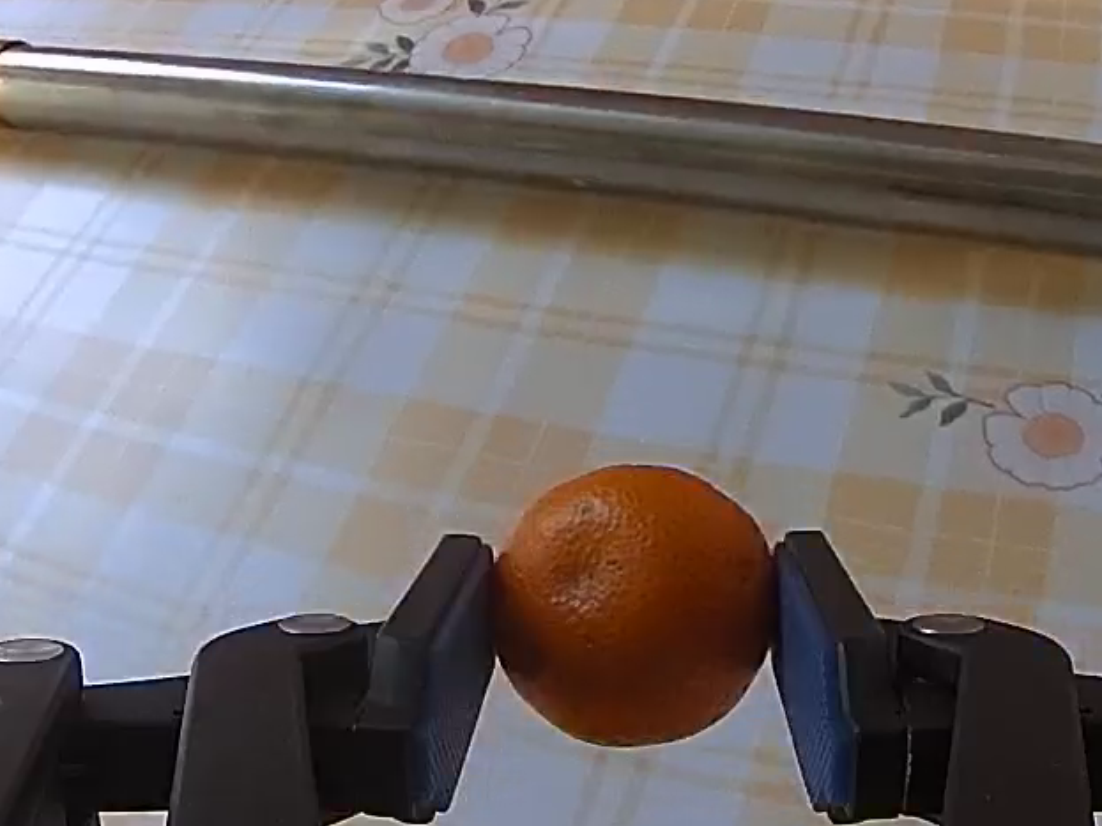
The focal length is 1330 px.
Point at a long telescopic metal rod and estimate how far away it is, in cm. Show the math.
Location: (865, 174)
Edges: (861, 226), (875, 119)
Size in the image = √((875 - 861)² + (226 - 119)²) = 108 px
Actual size ≈ 2.7 cm
Distance from the camera = focal length · actual size / size in the image = 1330 · 2.7 / 108 = 33.3 cm
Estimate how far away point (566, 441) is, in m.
0.303
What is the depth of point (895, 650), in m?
0.103
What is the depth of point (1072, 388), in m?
0.291
